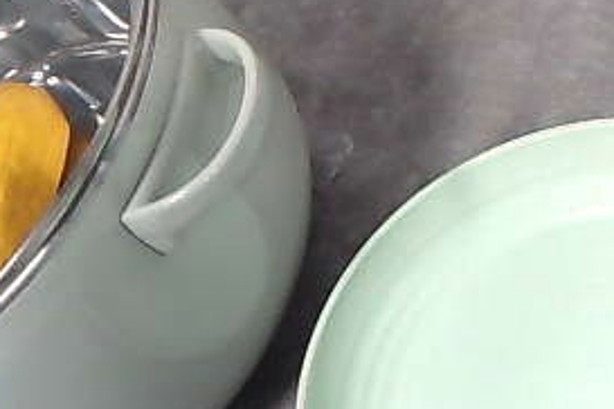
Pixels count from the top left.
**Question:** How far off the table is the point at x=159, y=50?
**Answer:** about 13.2 centimeters

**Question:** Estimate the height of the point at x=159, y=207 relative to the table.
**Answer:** about 12.0 centimeters

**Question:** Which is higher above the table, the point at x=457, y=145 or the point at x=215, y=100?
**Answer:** the point at x=215, y=100

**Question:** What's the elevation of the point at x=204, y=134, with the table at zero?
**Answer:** about 10.9 centimeters

